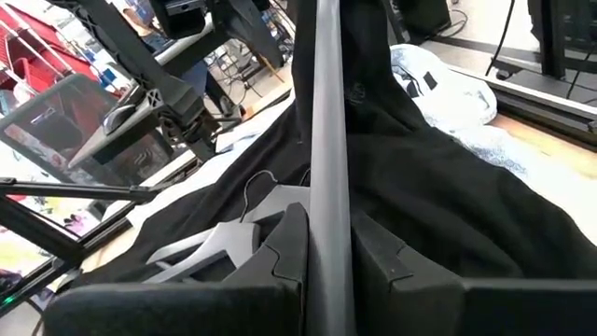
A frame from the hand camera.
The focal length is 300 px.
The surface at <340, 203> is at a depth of 3.5 inches.
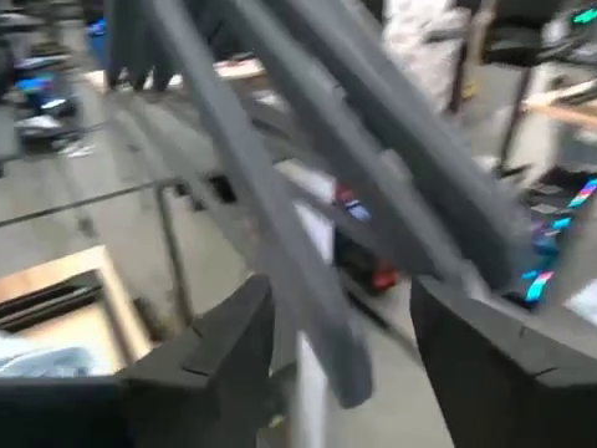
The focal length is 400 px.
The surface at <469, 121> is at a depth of 124.0 inches.
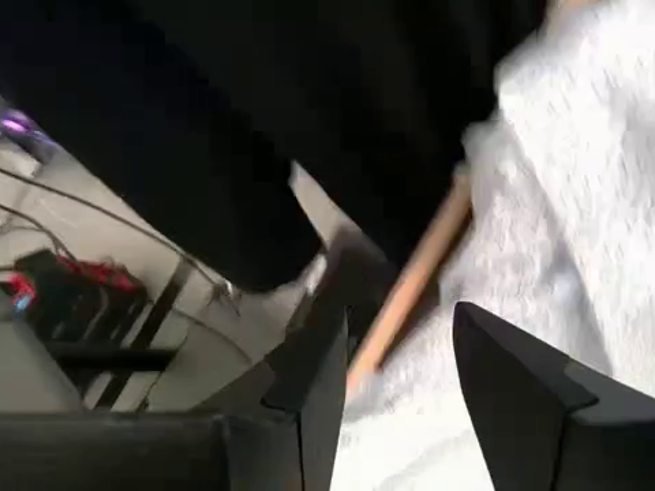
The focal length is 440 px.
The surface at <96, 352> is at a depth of 43.8 inches.
